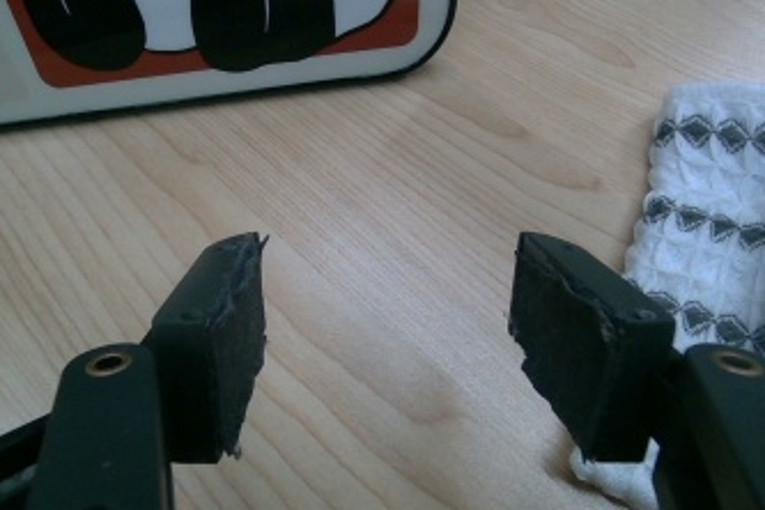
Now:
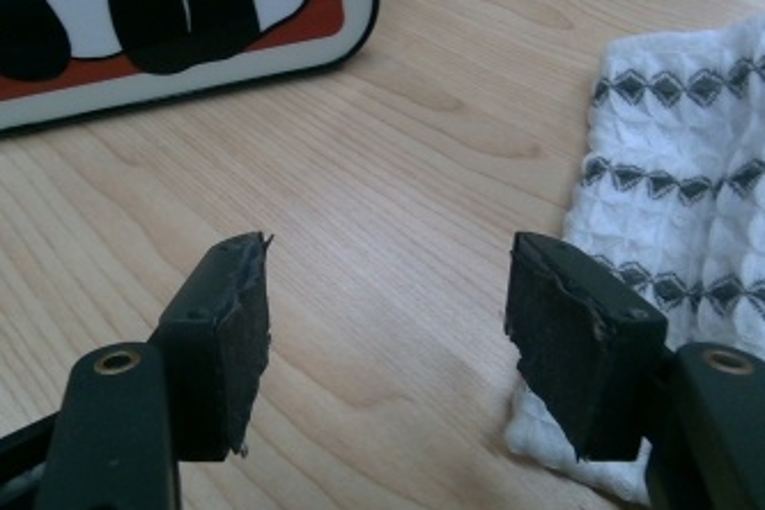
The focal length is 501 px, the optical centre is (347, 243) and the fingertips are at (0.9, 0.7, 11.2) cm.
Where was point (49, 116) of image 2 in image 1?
[111, 105]
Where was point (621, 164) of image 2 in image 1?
[685, 205]
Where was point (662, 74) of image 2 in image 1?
[729, 122]
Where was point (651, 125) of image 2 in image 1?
[714, 169]
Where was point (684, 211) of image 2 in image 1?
[743, 256]
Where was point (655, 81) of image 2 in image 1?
[721, 128]
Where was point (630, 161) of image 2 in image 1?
[693, 203]
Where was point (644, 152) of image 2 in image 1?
[706, 195]
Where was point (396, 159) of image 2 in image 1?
[459, 180]
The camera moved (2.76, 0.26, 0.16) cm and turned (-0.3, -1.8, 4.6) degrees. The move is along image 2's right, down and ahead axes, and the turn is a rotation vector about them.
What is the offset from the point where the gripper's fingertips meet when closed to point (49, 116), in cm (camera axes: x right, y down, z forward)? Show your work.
Match in image 1: (111, 105)
Lens distortion: small
With the camera's turn undone = (111, 105) rotated by (0.3, 1.8, -4.6) degrees = (119, 123)
Shift in x = 119 − 49 = 70 px
Pixels from centre = 119 − 347 = -228 px
Depth = (focal length × move right − pixels from centre × move ahead) ÷ shift = (501 × 2.76 − (-228) × 0.16) ÷ 70 = (1382.76 − (-36.48)) ÷ 70 = 1419.24 ÷ 70 = 20.3 cm
Right of the camera = (x − centre x) × depth ÷ focal length = (49 − 347) × 20.3 ÷ 501 = -12.1 cm
Down from the camera = (y − centre y) × depth ÷ focal length = (116 − 243) × 20.3 ÷ 501 = -5.1 cm
Offset = (right, down, depth) − fingertips = (-12.1, -5.1, 20.3) − (0.9, 0.7, 11.2) = (-13.0, -5.8, 9.1) cm
If I closed now, would that point be between the fingertips? no
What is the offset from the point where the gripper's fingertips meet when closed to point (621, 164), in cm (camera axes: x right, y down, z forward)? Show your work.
Match in image 1: (685, 205)
Lens distortion: small
With the camera's turn undone = (685, 205) rotated by (0.3, 1.8, -4.6) degrees = (704, 173)
Shift in x = 704 − 621 = 83 px
Pixels from centre = 704 − 347 = 357 px
Depth = (focal length × move right − pixels from centre × move ahead) ÷ shift = (501 × 2.76 − 357 × 0.16) ÷ 83 = (1382.76 − 57.12) ÷ 83 = 1325.64 ÷ 83 = 16.0 cm
Right of the camera = (x − centre x) × depth ÷ focal length = (621 − 347) × 16.0 ÷ 501 = 8.8 cm
Down from the camera = (y − centre y) × depth ÷ focal length = (164 − 243) × 16.0 ÷ 501 = -2.5 cm
Offset = (right, down, depth) − fingertips = (8.8, -2.5, 16.0) − (0.9, 0.7, 11.2) = (7.9, -3.2, 4.8) cm
If I closed now, would that point be between the fingertips? no
